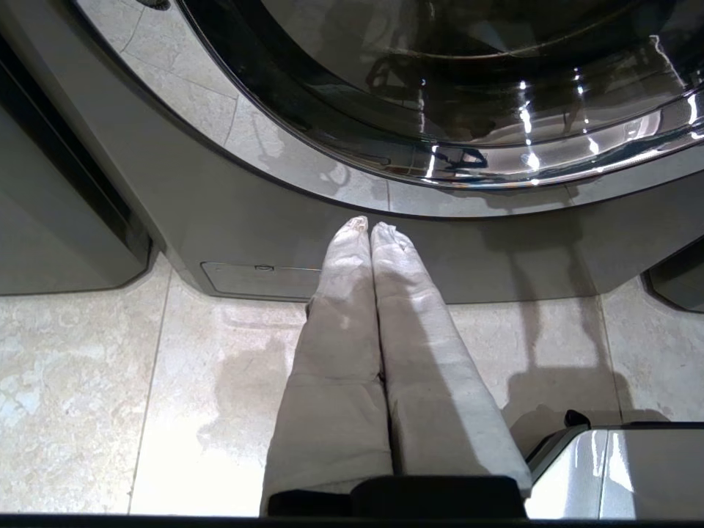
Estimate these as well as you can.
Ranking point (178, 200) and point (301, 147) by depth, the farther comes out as point (178, 200).
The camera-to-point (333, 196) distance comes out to 40.8cm.
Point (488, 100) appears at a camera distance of 35.1cm.
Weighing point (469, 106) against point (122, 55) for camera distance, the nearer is point (122, 55).
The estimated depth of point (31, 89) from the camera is 39.7cm.
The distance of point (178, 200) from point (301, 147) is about 16.0cm.
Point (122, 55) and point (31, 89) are 18.0cm apart.
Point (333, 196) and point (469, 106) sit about 12.7cm from each other.
